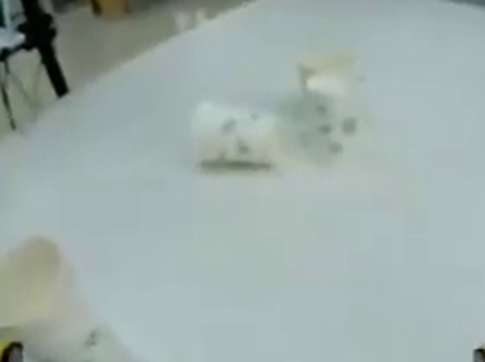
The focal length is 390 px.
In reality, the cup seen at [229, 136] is 0.058 meters wide.
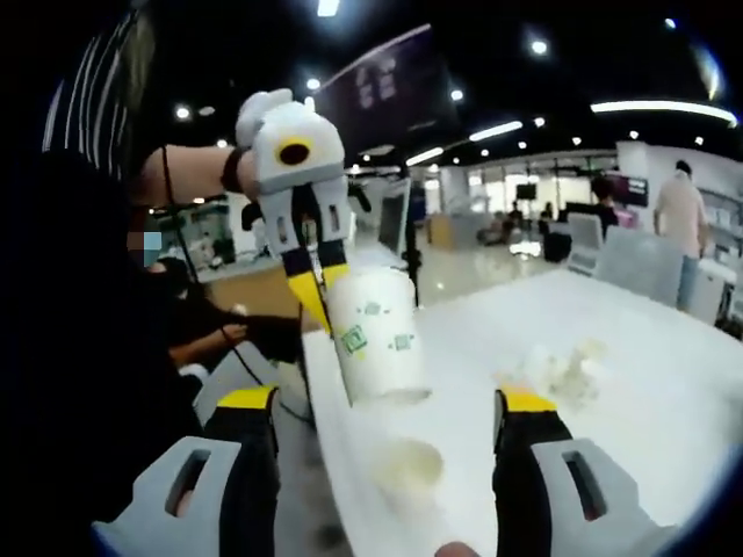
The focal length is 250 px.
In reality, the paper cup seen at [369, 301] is 0.051 meters wide.
